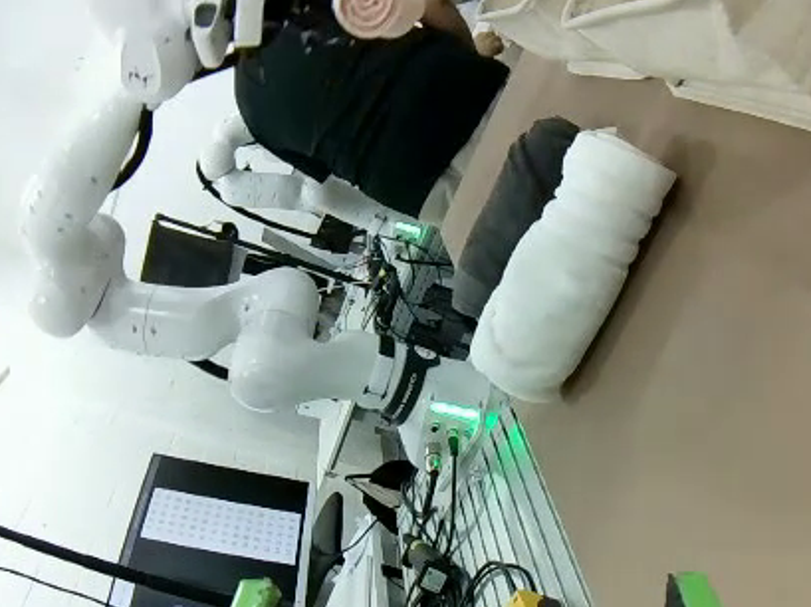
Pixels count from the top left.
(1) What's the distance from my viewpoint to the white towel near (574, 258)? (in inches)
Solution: 20 in.
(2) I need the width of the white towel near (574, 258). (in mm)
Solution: 86 mm.
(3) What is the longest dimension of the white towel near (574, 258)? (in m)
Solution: 0.21 m.
